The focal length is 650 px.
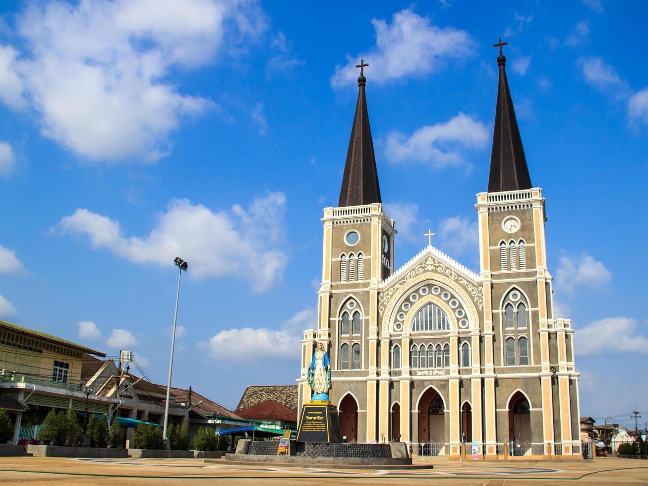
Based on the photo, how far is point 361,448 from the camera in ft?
83.4

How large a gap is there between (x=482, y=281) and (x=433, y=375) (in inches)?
318

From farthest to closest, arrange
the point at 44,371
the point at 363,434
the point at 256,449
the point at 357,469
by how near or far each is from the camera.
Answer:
the point at 363,434, the point at 44,371, the point at 256,449, the point at 357,469

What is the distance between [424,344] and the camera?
49.7 meters

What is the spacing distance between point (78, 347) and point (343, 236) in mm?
23203

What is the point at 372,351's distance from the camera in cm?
5027

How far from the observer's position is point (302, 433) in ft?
95.2

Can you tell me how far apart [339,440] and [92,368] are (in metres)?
28.8

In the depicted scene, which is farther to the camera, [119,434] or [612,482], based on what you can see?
[119,434]

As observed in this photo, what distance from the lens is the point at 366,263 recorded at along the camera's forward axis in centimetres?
5357

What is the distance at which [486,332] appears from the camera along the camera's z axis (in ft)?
157

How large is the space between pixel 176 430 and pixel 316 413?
8.97 m

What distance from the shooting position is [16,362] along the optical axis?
122 feet

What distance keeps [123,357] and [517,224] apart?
30.7 metres

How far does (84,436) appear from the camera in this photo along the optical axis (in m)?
27.8

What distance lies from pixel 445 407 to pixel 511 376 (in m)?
5.23

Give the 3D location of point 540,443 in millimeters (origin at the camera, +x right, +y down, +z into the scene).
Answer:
(14846, 13714, 44634)

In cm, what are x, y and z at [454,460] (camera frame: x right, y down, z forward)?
(839, 1398, 4163)

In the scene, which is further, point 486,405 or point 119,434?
point 486,405

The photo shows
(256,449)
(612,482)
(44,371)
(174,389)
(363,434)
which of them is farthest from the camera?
(174,389)

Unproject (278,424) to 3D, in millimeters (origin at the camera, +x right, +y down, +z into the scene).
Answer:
(-4080, 16442, 58322)

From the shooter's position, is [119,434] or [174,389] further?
[174,389]

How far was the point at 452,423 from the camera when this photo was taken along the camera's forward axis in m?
46.5
